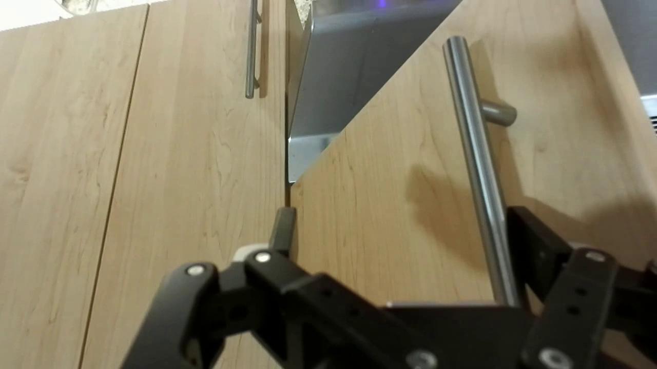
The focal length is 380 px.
measured depth of the spot at (x=114, y=130) (centimetres):
58.2
range to the spot at (x=236, y=246) (centimetres):
47.6
the spot at (x=227, y=255) behind the spot at (x=566, y=355) (depth) (centimetres):
40.4
viewer distance to the spot at (x=149, y=202) (centimetres):
52.2
the spot at (x=6, y=33) camera range (centimetres):
71.8
depth at the spot at (x=408, y=35) (centimetres):
40.2
the spot at (x=149, y=202)–the spot at (x=114, y=130) distance (centimetres):
14.9
